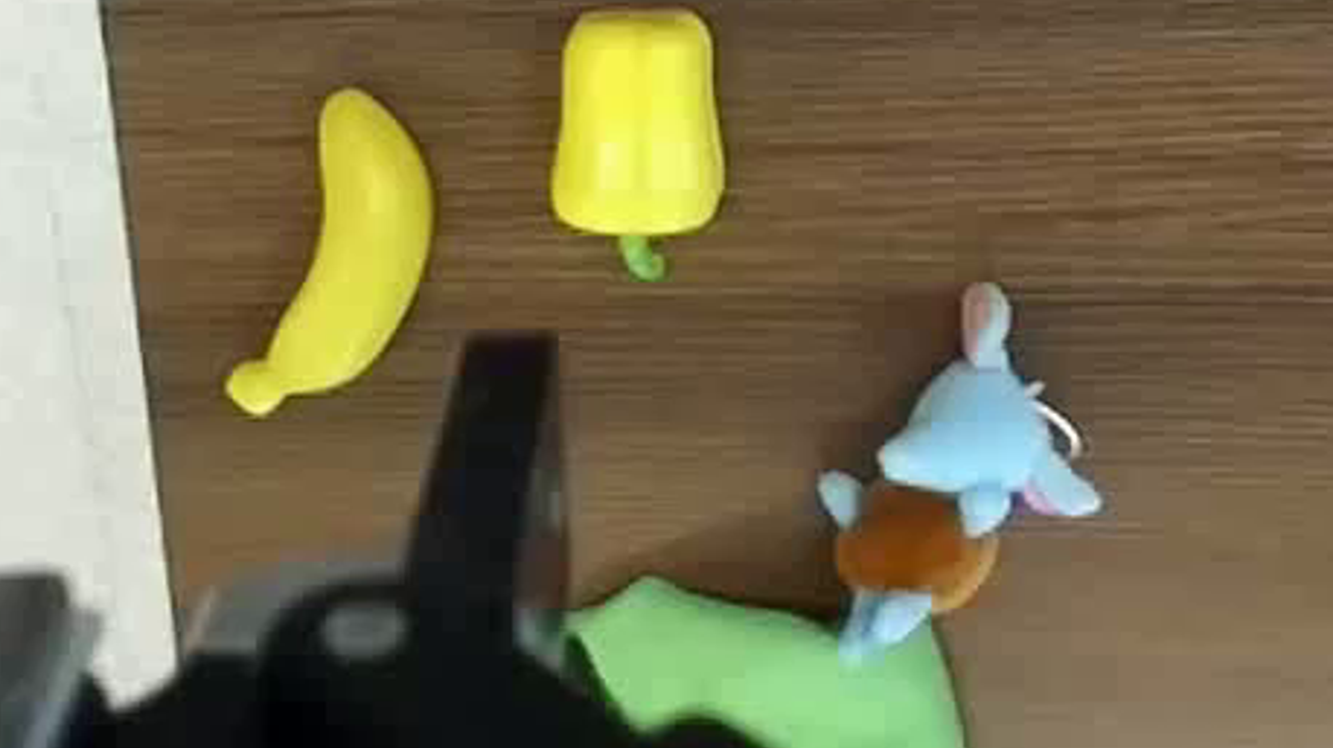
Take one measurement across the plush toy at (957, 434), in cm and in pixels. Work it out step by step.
True size ≈ 4.6 cm
Edges: (883, 470), (1036, 398)
Size in pixels = √((1036 - 883)² + (470 - 398)²) = 169 px
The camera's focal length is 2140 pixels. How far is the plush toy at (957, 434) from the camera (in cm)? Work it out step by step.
Depth = focal length × true size / size in pixels = 2140 × 4.6 / 169 = 58.2 cm
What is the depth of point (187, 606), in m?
0.642
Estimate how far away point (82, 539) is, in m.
1.420
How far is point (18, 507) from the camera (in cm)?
141.4
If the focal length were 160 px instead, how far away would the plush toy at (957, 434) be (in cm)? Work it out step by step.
Depth = focal length × true size / size in pixels = 160 × 4.6 / 169 = 4.4 cm
